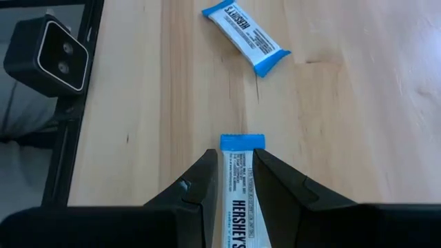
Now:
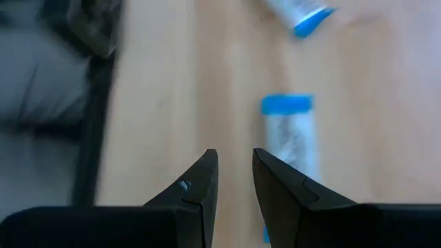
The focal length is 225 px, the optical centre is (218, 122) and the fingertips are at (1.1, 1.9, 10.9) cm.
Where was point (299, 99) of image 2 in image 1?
[253, 138]
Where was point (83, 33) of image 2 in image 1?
[52, 77]
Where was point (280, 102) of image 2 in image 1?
[236, 141]
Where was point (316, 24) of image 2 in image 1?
[272, 65]
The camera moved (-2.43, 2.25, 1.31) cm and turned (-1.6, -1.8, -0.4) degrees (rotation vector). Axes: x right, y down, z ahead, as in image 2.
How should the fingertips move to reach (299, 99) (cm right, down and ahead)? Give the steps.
Match in image 1: (253, 138)
Lens distortion: small
With the camera's turn undone = (253, 138) rotated by (1.6, 1.8, 0.4) degrees = (260, 132)
Parallax in x = 260 - 299 = -39 px
Pixels from centre = 260 - 218 = 42 px
Depth = (focal length * move right - pixels from centre * move ahead) / parallax = (225 * (-2.43) - 42 * 1.31) / (-39) = (-546.75 - 55.02) / (-39) = -601.77 / (-39) = 15.4 cm
Right of the camera = (x - centre x) * depth / focal length = (299 - 218) * 15.4 / 225 = 5.5 cm
Down from the camera = (y - centre y) * depth / focal length = (99 - 122) * 15.4 / 225 = -1.6 cm
Offset = (right, down, depth) - fingertips = (5.5, -1.6, 15.4) - (1.1, 1.9, 10.9) = (4.4, -3.5, 4.5) cm
Is that point where the fingertips would close? no
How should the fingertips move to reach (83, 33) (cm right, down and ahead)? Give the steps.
Match in image 1: (52, 77)
Lens distortion: small
With the camera's turn undone = (52, 77) rotated by (1.6, 1.8, 0.4) degrees = (62, 70)
Parallax in y = 70 - 33 = 37 px
Pixels from centre = 70 - 122 = -52 px
Depth = (focal length * move down - pixels from centre * move ahead) / parallax = (225 * 2.25 - (-52) * 1.31) / 37 = (506.25 - (-68.12)) / 37 = 574.37 / 37 = 15.5 cm
Right of the camera = (x - centre x) * depth / focal length = (83 - 218) * 15.5 / 225 = -9.3 cm
Down from the camera = (y - centre y) * depth / focal length = (33 - 122) * 15.5 / 225 = -6.1 cm
Offset = (right, down, depth) - fingertips = (-9.3, -6.1, 15.5) - (1.1, 1.9, 10.9) = (-10.4, -8.0, 4.6) cm
Is that point where the fingertips would close? no
